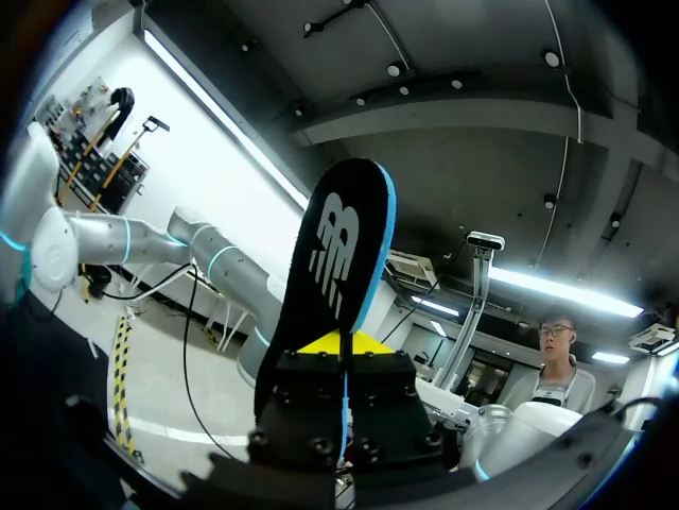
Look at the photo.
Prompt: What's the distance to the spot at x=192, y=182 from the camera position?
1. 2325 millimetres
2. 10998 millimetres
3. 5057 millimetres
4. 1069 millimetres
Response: 1.

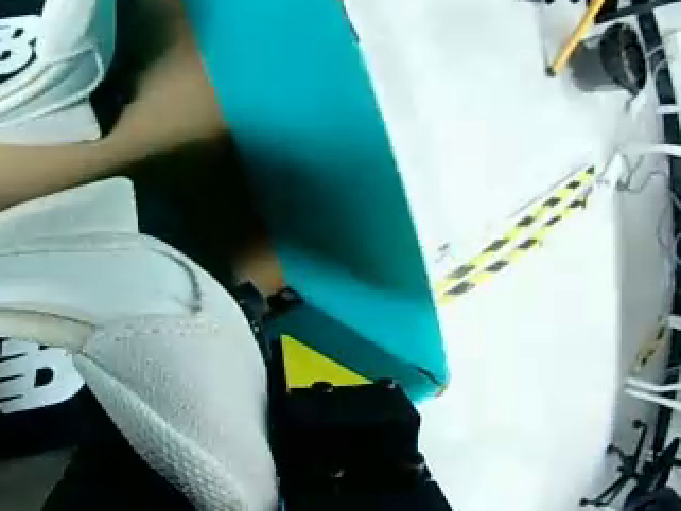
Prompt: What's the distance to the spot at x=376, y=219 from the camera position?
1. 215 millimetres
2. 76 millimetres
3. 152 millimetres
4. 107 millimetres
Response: 3.

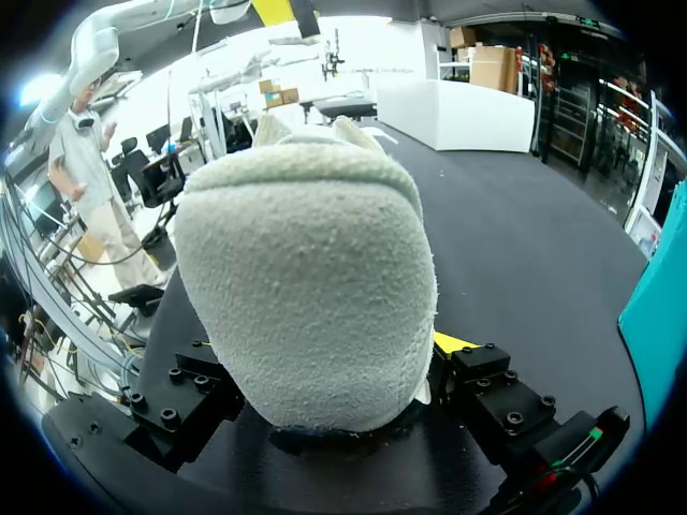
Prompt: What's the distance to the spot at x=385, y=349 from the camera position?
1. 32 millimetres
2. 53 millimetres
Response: 2.

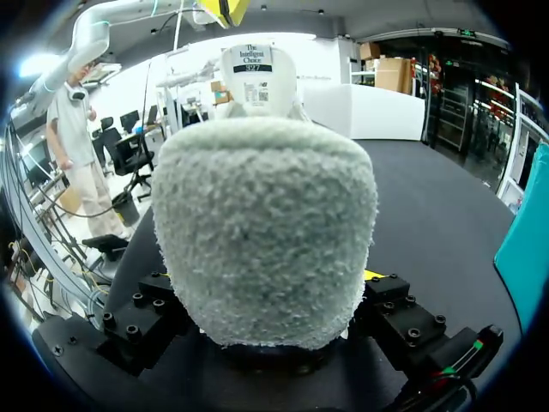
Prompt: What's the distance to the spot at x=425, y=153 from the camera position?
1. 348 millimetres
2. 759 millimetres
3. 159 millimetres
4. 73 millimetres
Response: 1.

